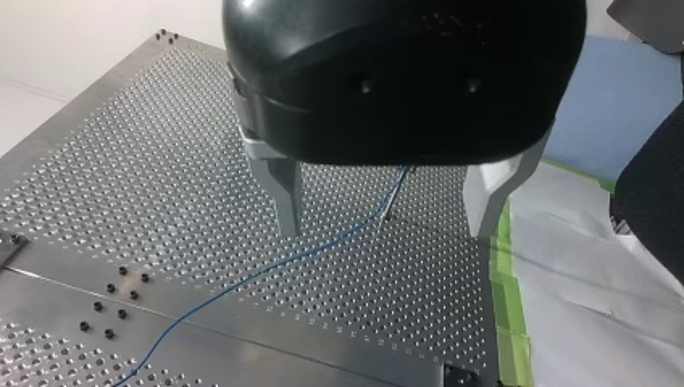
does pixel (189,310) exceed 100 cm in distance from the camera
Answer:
no
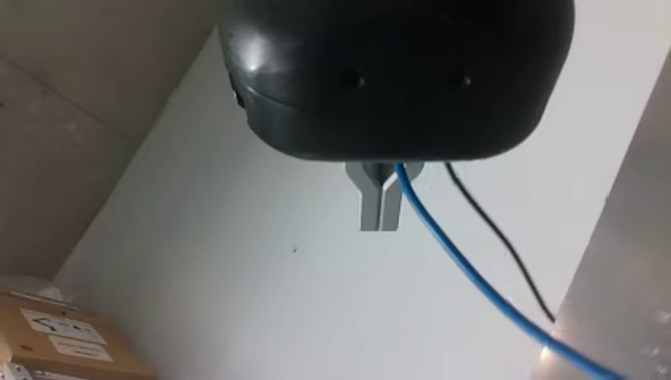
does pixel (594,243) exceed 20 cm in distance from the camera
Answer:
yes
